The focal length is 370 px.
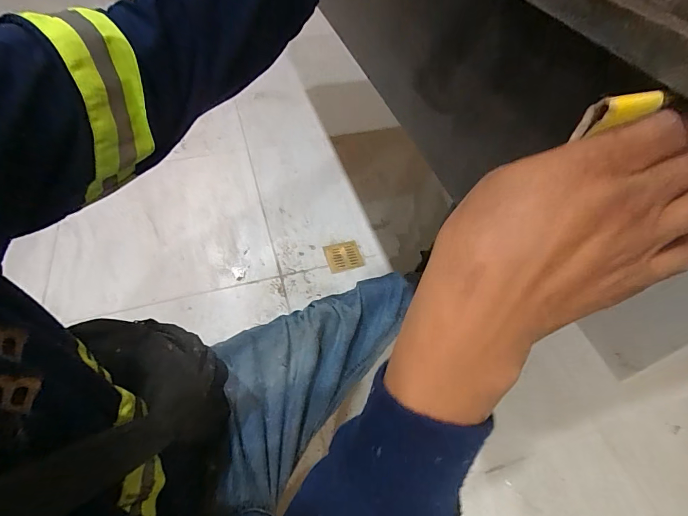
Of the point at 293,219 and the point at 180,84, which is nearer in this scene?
the point at 180,84

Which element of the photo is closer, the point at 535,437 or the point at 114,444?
the point at 114,444

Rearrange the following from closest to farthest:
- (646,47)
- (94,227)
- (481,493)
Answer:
(646,47)
(481,493)
(94,227)

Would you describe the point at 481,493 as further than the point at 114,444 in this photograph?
Yes

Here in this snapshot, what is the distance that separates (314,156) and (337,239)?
388 mm

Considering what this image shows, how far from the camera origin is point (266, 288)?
1.017m

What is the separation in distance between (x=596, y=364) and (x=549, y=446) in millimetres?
223

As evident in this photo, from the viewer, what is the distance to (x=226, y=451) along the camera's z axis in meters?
0.467

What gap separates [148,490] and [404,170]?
111.4 cm

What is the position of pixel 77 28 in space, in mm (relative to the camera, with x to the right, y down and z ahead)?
(-177, -152, 245)

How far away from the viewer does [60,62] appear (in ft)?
0.765

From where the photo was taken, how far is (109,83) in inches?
10.33

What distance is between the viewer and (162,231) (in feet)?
3.640

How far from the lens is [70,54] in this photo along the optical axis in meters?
0.236

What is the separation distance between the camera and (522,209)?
0.158 meters

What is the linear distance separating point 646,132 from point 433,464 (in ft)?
0.563

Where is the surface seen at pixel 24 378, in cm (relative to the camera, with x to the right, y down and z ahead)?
(-18.9, 7.1, 21.8)

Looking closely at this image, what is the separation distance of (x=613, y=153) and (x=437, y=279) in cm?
9.1

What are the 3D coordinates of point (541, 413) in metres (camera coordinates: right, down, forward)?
(0.435, 0.344, 0.815)

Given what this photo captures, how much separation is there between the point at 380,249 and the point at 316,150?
494mm

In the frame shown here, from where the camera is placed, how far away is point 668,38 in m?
0.156

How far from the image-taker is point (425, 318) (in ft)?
0.552

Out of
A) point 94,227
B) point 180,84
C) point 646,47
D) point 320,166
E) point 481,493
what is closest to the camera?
point 646,47
